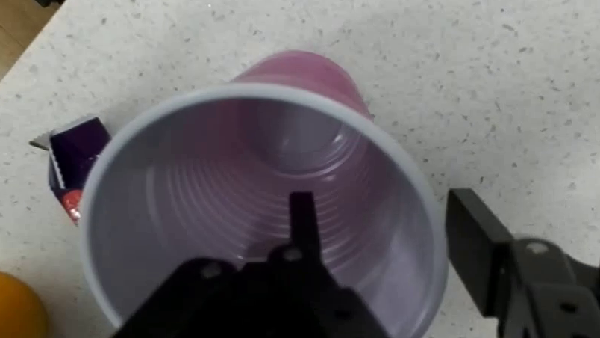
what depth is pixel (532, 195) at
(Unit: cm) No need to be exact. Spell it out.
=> Twenty-five centimetres.
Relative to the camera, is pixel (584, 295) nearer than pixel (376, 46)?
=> Yes.
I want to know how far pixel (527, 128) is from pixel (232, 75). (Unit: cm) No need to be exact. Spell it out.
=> Thirteen centimetres.
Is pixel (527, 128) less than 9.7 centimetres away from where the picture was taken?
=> No.
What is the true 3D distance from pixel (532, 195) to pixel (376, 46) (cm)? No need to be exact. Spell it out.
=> Ten centimetres.
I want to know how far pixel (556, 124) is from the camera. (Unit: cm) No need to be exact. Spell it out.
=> Twenty-four centimetres.
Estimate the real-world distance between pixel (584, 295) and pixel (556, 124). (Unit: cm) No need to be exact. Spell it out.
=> Fifteen centimetres.
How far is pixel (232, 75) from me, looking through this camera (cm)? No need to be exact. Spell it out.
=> Twenty-four centimetres.
